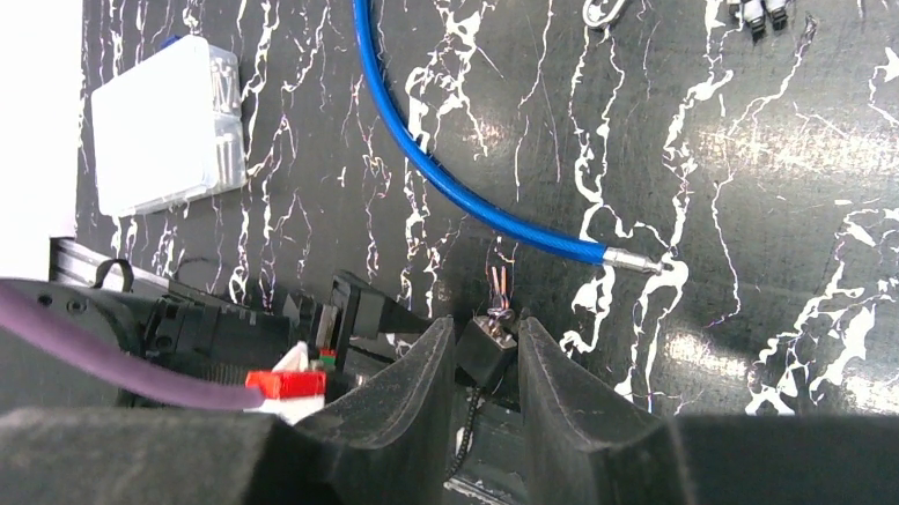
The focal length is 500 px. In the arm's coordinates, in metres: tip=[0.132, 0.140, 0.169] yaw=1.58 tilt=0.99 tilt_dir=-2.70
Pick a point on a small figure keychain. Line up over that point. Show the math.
Small figure keychain: pixel (751, 5)
Going straight down, the gripper lands at: (626, 292)
Gap right in the image ≈ 0.064 m
Gap up in the image ≈ 0.142 m
Image right, in the arm's axes = (cos(yaw), sin(yaw)) = (cos(1.58), sin(1.58)) = (-0.009, 1.000)
Image up, in the arm's axes = (-sin(yaw), cos(yaw)) = (-1.000, -0.009)
Move = gap right × image right + gap up × image up = 0.064 × (-0.009, 1.000) + 0.142 × (-1.000, -0.009) = (-0.143, 0.063) m
Target = tip + move = (0.132, 0.140) + (-0.143, 0.063) = (-0.011, 0.203) m
Distance to move = √((-0.143)² + 0.063²) = 0.156 m
Lined up already (within 0.02 m)? 0.156 ≥ 0.02, so no
